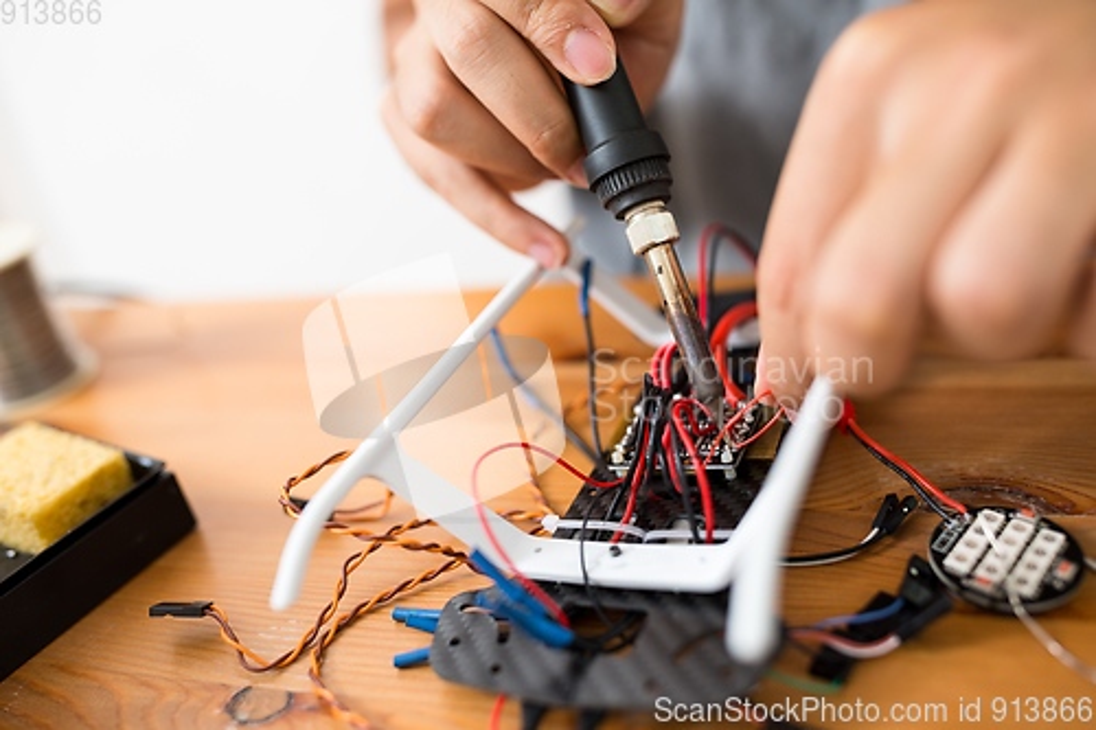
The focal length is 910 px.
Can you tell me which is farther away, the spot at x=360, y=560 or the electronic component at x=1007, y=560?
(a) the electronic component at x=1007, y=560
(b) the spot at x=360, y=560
b
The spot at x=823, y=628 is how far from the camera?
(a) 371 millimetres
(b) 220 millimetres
b
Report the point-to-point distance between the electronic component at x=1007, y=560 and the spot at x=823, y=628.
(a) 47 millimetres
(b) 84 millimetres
a
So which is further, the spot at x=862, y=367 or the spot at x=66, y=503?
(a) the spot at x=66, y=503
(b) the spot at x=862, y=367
a
